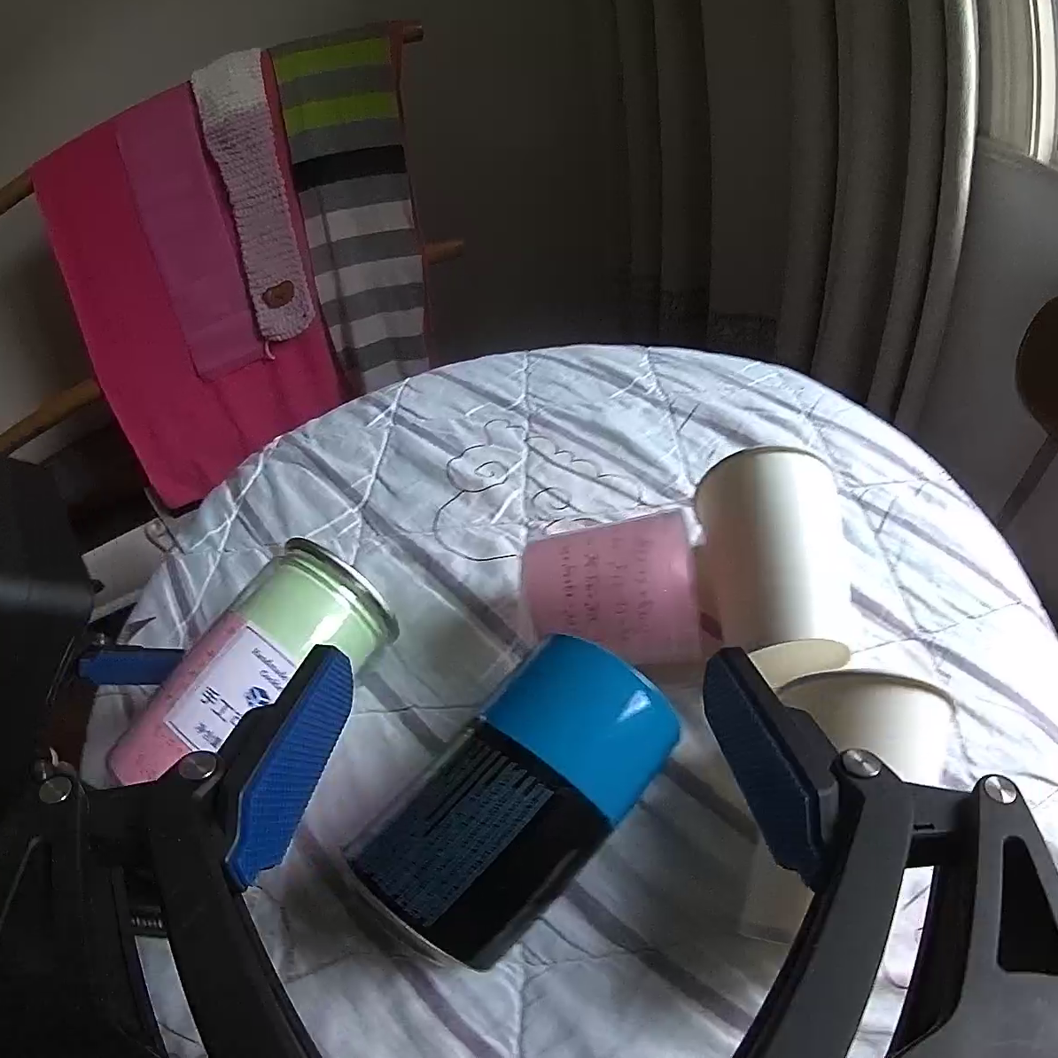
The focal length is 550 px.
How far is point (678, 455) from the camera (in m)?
0.322
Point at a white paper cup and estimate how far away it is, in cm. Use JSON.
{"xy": [768, 503], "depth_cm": 20.5}
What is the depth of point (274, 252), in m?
0.812
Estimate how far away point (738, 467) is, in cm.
21.9
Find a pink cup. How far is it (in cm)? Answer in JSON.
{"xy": [621, 584], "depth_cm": 20.1}
